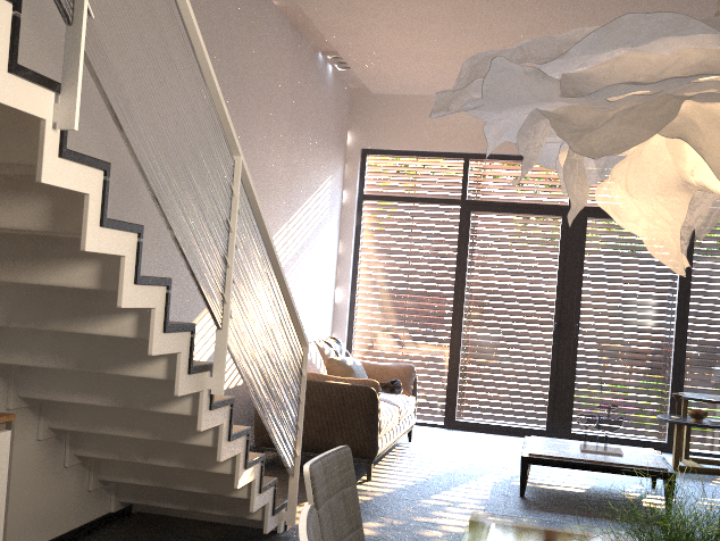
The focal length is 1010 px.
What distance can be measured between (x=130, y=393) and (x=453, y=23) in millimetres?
4457

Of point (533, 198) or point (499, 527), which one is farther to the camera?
point (533, 198)

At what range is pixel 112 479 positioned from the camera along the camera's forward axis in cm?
515

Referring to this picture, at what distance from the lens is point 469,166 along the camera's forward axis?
10.8m

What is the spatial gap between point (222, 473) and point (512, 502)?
2871 mm

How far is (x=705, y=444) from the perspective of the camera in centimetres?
1024

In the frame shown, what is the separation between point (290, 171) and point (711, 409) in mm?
4944

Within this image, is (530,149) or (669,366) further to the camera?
(669,366)

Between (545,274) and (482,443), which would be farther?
(545,274)

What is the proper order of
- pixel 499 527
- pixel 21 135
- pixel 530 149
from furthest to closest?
pixel 499 527 > pixel 21 135 > pixel 530 149

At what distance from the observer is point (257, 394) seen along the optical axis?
184 inches

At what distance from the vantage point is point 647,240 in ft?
7.01

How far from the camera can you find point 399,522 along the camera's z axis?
6.06 metres

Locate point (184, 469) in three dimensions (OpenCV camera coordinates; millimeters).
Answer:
(-895, 1017, 5076)

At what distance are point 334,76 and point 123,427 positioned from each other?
6149 millimetres

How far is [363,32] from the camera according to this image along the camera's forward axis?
8.02 meters

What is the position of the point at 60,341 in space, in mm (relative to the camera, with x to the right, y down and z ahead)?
(-1199, 284, 3965)

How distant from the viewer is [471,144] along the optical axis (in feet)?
34.7

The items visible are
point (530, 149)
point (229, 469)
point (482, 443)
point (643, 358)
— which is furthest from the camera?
point (643, 358)

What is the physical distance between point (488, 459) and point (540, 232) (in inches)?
112

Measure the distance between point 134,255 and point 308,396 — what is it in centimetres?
419

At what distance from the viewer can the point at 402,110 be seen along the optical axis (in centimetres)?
1074

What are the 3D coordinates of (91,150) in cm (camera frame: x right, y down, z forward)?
(-132, -59, 490)
